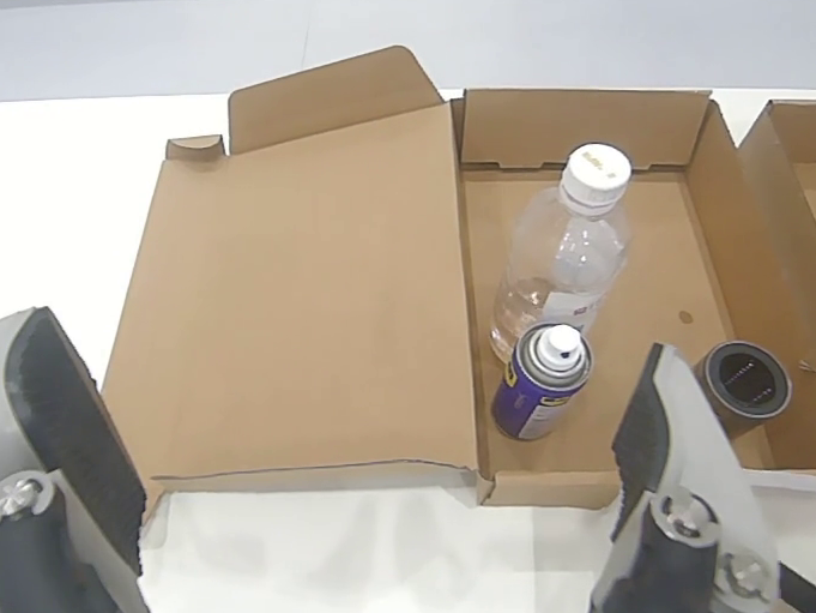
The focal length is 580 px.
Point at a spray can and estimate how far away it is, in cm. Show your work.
Location: (544, 382)
Opposite edges: (507, 368), (574, 395)
Size in pixels = √((574 - 507)² + (395 - 368)²) = 72 px
Actual size ≈ 3.9 cm
Depth = focal length × actual size / size in pixels = 580 × 3.9 / 72 = 31.4 cm
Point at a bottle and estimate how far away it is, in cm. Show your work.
Location: (569, 248)
Opposite edges: (512, 242), (620, 269)
Size in pixels = √((620 - 512)² + (269 - 242)²) = 111 px
Actual size ≈ 6.0 cm
Depth = focal length × actual size / size in pixels = 580 × 6.0 / 111 = 31.4 cm
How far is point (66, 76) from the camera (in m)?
1.89
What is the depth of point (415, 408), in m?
0.35
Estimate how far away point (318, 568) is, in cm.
36.3
